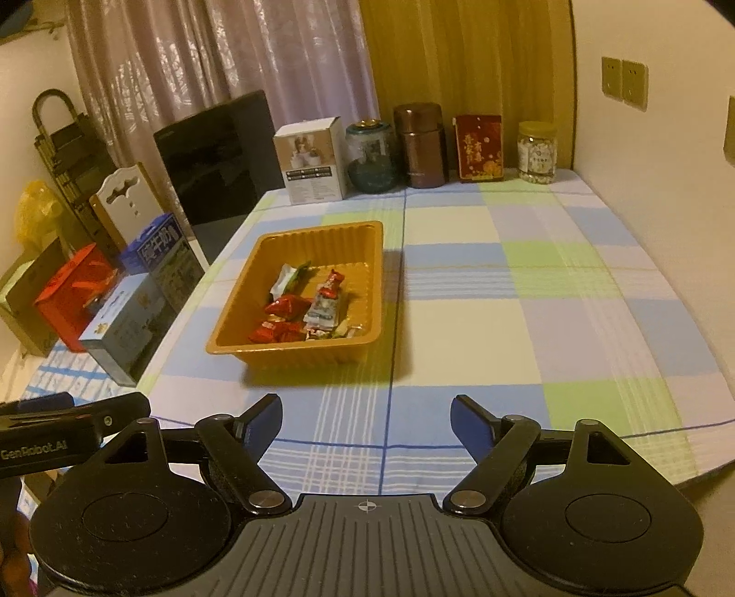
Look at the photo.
Operator: In this picture, how far from the camera is the spot at pixel column 528, row 305? Answer in inches. Tell me briefly.
Robot: The camera sees the spot at pixel column 528, row 305 at a depth of 17.1 inches.
Operator: In this picture, how far from the camera is the spot at pixel column 611, row 363? Answer in inches. Tell me briefly.
Robot: The camera sees the spot at pixel column 611, row 363 at a depth of 13.2 inches.
Operator: In this picture, how far from the camera is the spot at pixel column 473, row 149? Answer in inches. Tell me briefly.
Robot: The camera sees the spot at pixel column 473, row 149 at a depth of 26.5 inches.
